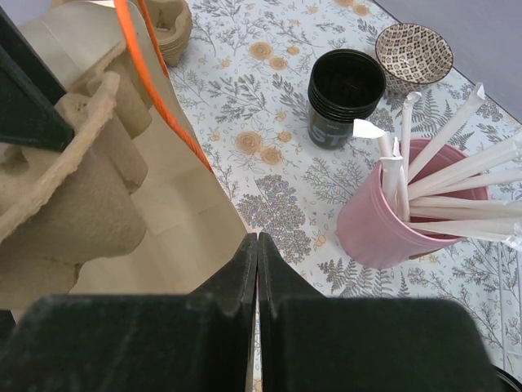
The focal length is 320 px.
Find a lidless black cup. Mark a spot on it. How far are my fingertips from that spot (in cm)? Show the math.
Where the fingertips would meet: pixel (258, 241), depth ≈ 14.9 cm
Lidless black cup: pixel (347, 86), depth ≈ 43.7 cm
Ahead = object depth − fingertip depth = 43.7 − 14.9 = 28.8 cm
Right of the fingertips ≈ 11.9 cm
Down from the fingertips ≈ -17.4 cm
Straight-line distance = √(ahead² + right² + down²) = √(28.8² + 11.9² + (-17.4)²) = 35.7 cm
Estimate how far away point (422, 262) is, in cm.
42.4
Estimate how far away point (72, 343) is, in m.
0.03
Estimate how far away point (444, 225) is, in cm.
29.6
